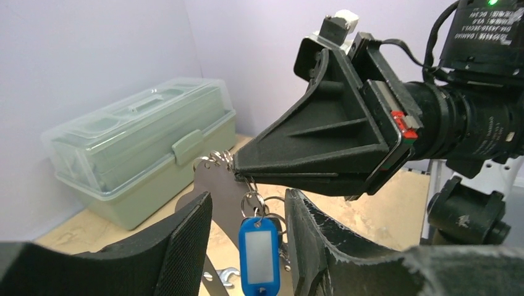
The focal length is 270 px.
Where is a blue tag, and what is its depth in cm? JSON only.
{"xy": [259, 234], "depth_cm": 13.9}
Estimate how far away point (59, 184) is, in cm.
61.5
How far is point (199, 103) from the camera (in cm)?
66.6
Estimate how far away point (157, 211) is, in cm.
61.3
